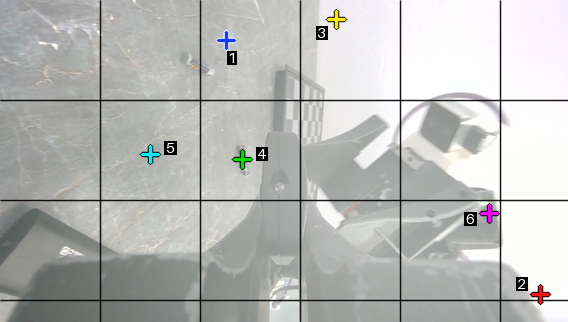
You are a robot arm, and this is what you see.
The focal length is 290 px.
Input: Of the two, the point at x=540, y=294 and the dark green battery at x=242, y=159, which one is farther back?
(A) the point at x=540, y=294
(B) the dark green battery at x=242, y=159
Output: (A) the point at x=540, y=294
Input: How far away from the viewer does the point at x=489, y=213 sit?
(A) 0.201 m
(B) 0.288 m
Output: (B) 0.288 m
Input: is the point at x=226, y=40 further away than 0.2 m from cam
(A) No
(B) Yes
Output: (B) Yes
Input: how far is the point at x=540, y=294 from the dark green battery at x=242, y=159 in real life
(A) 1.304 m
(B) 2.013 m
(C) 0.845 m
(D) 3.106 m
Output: (C) 0.845 m
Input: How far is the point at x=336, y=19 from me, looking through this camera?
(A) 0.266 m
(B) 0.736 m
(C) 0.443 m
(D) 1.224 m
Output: (B) 0.736 m
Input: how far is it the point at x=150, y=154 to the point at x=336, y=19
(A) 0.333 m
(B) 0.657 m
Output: (B) 0.657 m
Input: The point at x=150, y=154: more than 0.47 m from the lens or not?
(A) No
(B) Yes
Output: (A) No
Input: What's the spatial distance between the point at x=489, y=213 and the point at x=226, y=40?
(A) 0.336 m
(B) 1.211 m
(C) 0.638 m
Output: (A) 0.336 m
